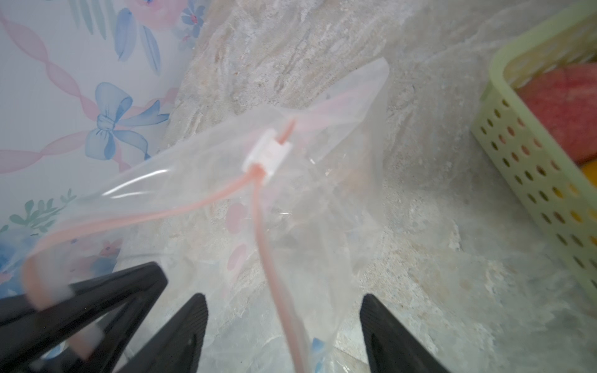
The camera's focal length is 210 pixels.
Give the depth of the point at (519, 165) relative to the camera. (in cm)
In this image, the depth of the point at (519, 165) is roughly 15.6 cm.

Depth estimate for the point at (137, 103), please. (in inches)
The depth of the point at (137, 103) is 17.8 in.

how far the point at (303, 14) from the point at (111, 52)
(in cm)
The 3D distance between the point at (303, 14) and the point at (111, 52) comes to 36.4 cm.

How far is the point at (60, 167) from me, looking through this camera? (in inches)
From the lens, the point at (60, 167) is about 15.1 in away.

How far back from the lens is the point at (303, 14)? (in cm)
The point at (303, 14) lies at roughly 31.9 cm from the camera.

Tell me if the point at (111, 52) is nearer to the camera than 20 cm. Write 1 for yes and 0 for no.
0

